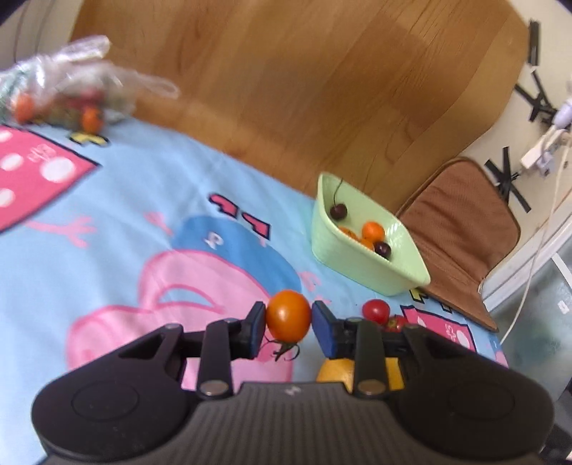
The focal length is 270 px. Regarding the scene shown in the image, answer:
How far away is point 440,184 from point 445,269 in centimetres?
20.4

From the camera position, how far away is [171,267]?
200mm

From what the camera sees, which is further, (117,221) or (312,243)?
(312,243)

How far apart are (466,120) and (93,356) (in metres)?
0.56

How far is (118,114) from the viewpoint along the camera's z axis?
27.5cm

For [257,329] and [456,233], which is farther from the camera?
[456,233]

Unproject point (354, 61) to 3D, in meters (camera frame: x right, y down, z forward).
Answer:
(0.090, -0.271, 0.316)

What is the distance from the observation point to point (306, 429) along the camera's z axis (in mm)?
46

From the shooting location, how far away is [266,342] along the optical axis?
0.20m

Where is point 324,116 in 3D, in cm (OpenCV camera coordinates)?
(5.0, -20.7, 38.9)

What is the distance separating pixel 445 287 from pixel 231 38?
0.58 meters

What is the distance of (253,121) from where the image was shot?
15.74 inches

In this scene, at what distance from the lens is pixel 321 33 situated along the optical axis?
29.1 cm

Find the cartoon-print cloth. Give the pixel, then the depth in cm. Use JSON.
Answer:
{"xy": [107, 221], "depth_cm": 18.9}

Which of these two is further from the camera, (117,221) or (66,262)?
(117,221)

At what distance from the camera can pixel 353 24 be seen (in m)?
0.28

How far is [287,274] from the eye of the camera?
0.876ft

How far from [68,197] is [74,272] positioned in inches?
3.36

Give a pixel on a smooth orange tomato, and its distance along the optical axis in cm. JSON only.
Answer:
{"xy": [288, 315], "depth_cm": 14.6}
